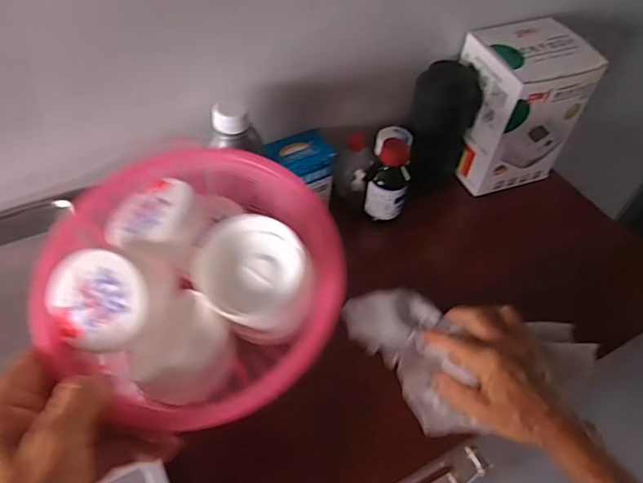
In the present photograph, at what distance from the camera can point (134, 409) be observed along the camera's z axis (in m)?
0.260

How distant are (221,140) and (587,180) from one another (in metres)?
1.031

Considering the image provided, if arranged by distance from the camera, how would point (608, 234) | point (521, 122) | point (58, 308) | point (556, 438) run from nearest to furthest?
point (58, 308) → point (556, 438) → point (521, 122) → point (608, 234)

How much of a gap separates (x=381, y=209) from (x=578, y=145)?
31.91 inches

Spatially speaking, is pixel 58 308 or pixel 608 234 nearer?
pixel 58 308

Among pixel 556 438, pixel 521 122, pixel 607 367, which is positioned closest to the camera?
pixel 556 438

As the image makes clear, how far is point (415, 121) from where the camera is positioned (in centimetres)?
59.3

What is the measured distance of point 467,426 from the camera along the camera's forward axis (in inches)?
17.47

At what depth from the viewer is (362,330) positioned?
506 millimetres

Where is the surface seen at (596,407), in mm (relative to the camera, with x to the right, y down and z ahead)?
(766, 463, 1450)

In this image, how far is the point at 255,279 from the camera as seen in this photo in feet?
0.961

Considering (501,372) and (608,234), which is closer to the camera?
(501,372)

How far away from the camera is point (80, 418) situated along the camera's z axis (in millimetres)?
235

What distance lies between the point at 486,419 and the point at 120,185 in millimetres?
335

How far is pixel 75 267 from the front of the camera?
0.289 m

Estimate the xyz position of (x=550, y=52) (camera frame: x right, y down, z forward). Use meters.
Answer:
(0.234, -0.193, 0.532)

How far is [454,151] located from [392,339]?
257 mm

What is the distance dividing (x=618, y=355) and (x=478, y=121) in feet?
3.559

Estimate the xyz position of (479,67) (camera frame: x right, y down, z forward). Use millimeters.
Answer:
(168, -185, 554)

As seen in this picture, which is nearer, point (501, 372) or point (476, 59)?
point (501, 372)

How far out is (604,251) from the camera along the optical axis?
0.640 metres

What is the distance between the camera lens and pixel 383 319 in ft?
1.622

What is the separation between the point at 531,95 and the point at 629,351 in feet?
3.593
